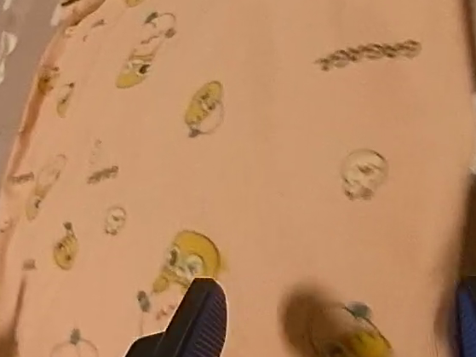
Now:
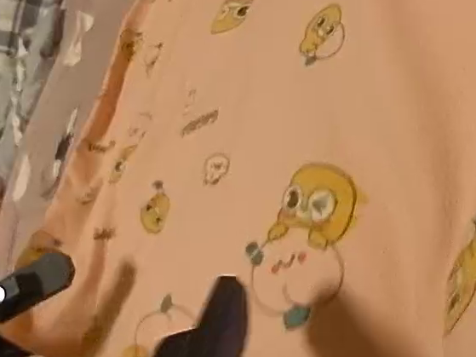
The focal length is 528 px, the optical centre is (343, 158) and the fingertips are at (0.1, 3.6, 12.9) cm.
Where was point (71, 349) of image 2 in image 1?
out of view
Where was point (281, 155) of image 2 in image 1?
[165, 218]
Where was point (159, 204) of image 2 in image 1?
[69, 244]
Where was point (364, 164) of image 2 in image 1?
[227, 237]
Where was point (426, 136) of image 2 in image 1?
[275, 219]
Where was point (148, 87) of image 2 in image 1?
[61, 127]
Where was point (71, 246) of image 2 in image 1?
out of view
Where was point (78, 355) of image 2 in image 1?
out of view
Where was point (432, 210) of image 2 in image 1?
[275, 286]
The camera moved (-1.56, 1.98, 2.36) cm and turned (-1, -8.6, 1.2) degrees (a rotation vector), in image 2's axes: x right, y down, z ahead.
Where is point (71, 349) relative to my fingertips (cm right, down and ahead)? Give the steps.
Same point in image 1: out of view, so can't triangulate
Depth: about 22.2 cm
Right of the camera: about -13.3 cm
Down from the camera: about 9.4 cm
Offset = (right, down, depth) - fingertips = (-13.3, 9.4, 22.2) - (0.1, 3.6, 12.9) = (-13.4, 5.8, 9.3) cm
Between the fingers? no
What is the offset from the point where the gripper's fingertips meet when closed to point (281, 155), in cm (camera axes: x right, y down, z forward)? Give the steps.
Same point in image 1: (165, 218)
Lens distortion: small
Corrected for the turn = (165, 218) rotated by (1, 8.6, -1.2) degrees = (251, 209)
Parallax in y = 209 - 155 = 54 px
Pixels from centre = 209 - 158 = 51 px
Depth = (focal length * move down - pixels from centre * move ahead) / parallax = (528 * 1.98 - 51 * 2.36) / 54 = (1045.44 - 120.36) / 54 = 925.08 / 54 = 17.1 cm
Right of the camera = (x - centre x) * depth / focal length = (281 - 343) * 17.1 / 528 = -2.0 cm
Down from the camera = (y - centre y) * depth / focal length = (155 - 158) * 17.1 / 528 = -0.1 cm
Offset = (right, down, depth) - fingertips = (-2.0, -0.1, 17.1) - (0.1, 3.6, 12.9) = (-2.1, -3.7, 4.2) cm
Between the fingers? no
